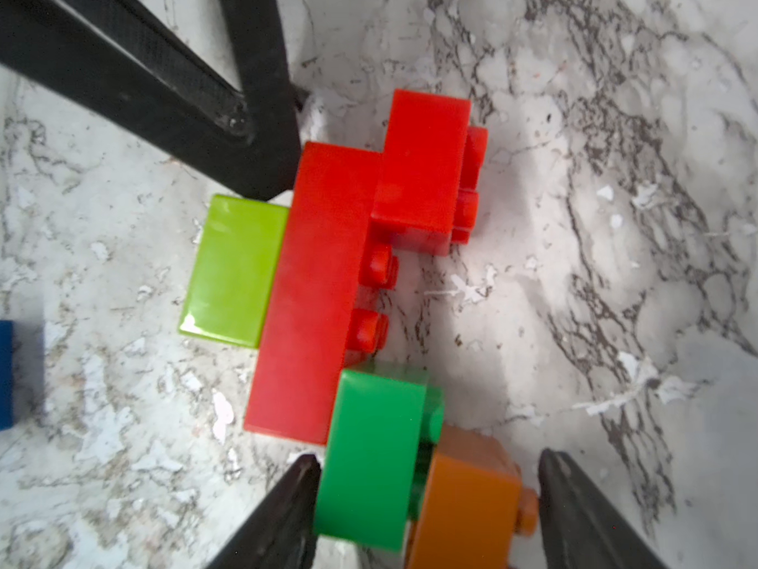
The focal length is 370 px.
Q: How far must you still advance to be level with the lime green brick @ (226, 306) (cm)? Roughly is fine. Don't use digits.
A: one centimetre
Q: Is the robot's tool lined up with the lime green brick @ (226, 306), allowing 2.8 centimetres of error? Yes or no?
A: no
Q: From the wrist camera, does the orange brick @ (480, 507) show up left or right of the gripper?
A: right
